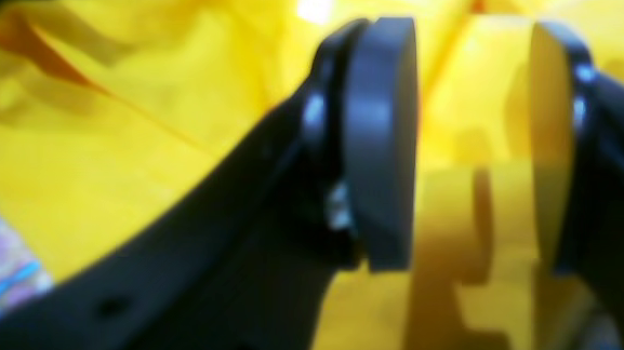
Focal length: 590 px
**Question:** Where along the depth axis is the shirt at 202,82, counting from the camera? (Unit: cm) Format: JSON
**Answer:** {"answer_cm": 25.9}

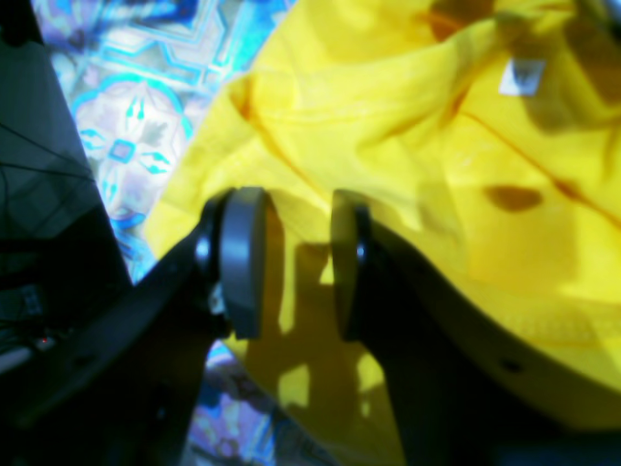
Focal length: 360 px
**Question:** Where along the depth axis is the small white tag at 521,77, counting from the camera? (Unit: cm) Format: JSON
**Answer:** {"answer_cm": 13.9}

